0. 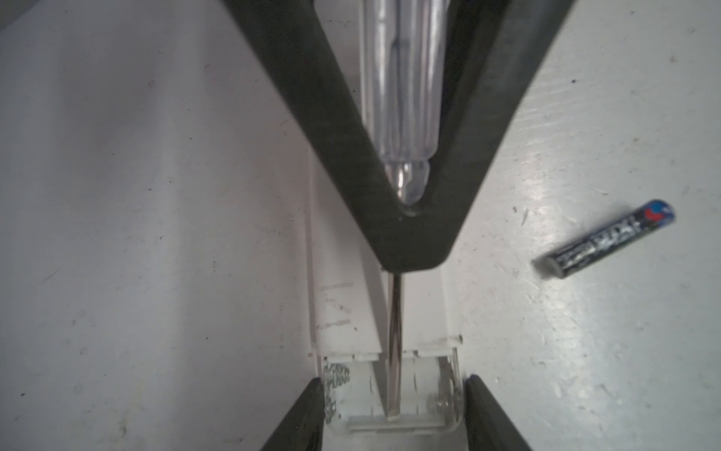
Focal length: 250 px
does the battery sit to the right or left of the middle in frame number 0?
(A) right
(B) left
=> A
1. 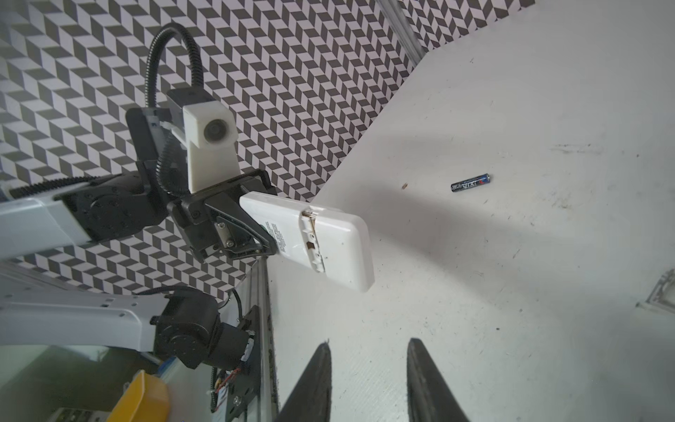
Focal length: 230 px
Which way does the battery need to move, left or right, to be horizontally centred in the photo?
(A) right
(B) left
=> B
